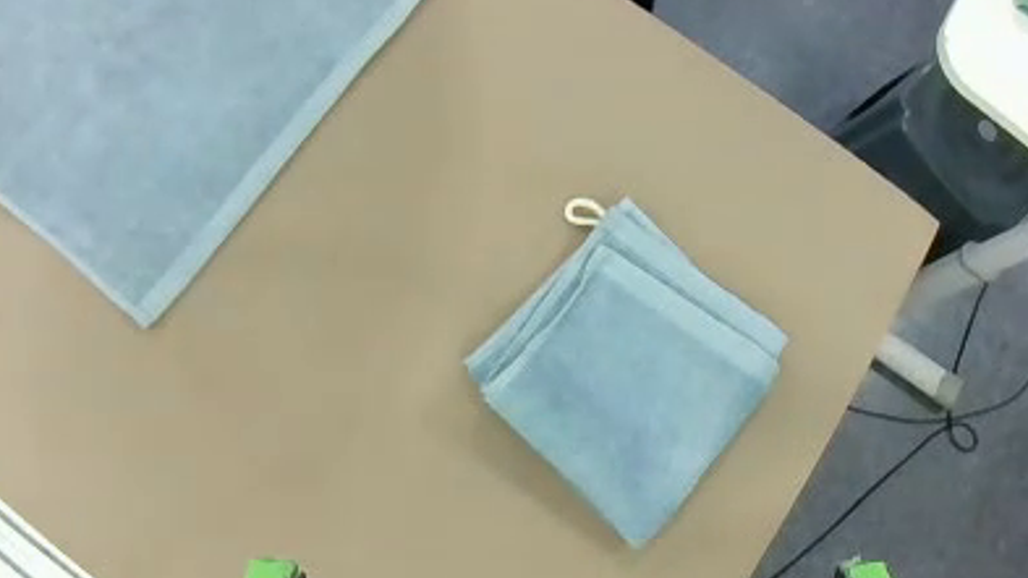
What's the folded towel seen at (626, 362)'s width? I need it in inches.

6.8 inches

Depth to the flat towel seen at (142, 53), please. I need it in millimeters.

668 millimeters

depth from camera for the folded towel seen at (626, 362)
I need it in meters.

0.663 meters

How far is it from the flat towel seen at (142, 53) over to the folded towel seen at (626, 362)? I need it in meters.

0.442 meters

